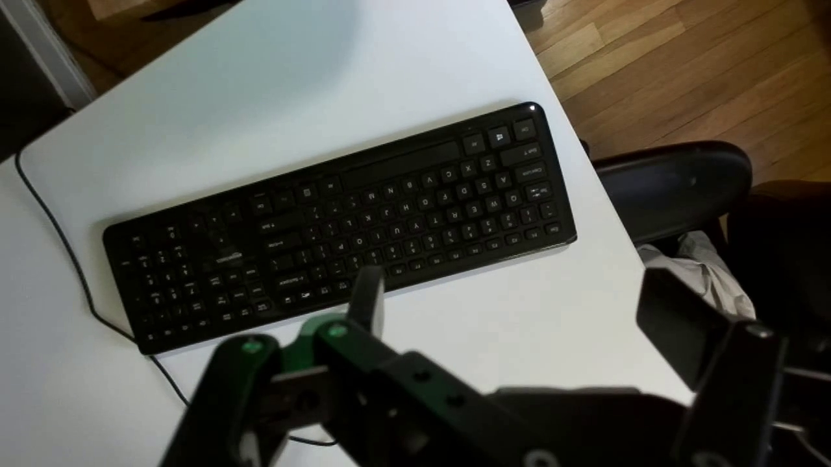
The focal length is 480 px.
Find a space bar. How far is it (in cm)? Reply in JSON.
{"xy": [443, 153], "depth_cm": 44.3}
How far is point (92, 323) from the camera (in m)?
0.516
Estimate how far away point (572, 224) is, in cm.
44.4
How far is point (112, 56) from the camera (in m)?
1.246
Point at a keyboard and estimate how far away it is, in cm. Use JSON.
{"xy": [439, 203], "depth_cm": 44.8}
